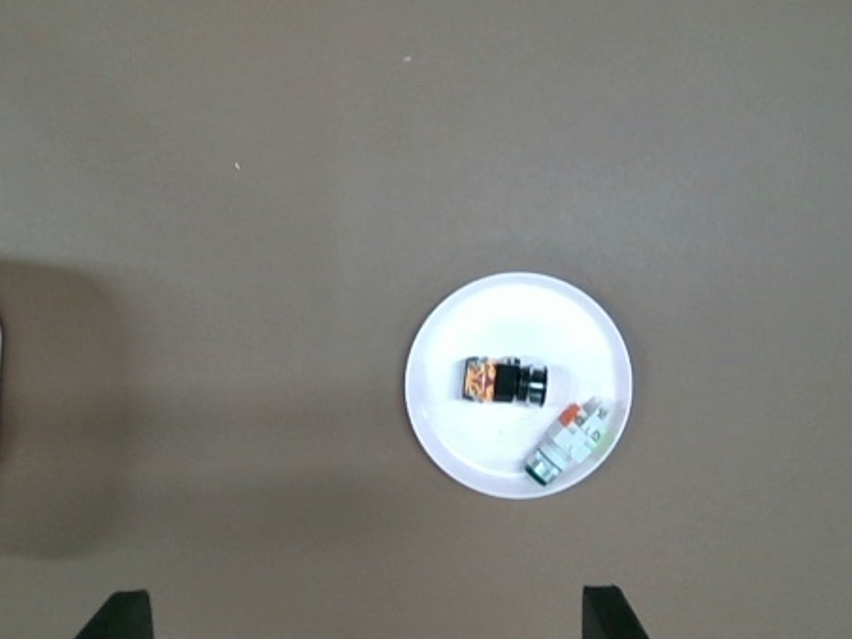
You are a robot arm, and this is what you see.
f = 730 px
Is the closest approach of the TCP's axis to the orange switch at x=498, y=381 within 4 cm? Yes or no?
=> No.
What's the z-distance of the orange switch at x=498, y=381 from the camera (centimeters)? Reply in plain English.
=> Estimated at 58.7 cm.
